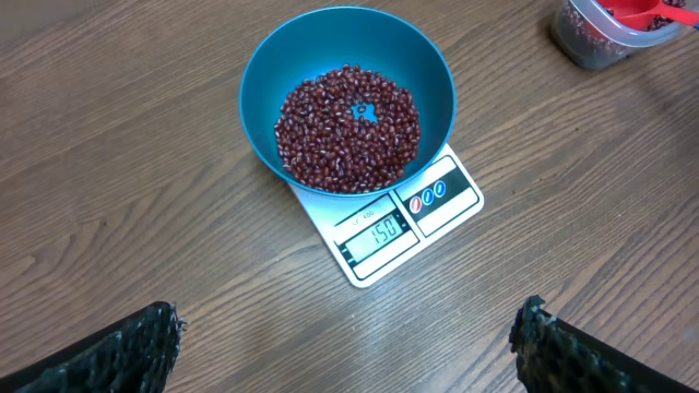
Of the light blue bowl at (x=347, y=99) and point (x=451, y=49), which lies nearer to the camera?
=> the light blue bowl at (x=347, y=99)
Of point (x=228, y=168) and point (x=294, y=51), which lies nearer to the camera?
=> point (x=294, y=51)
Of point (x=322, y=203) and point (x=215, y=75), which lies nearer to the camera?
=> point (x=322, y=203)
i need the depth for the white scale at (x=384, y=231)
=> 13.0 inches
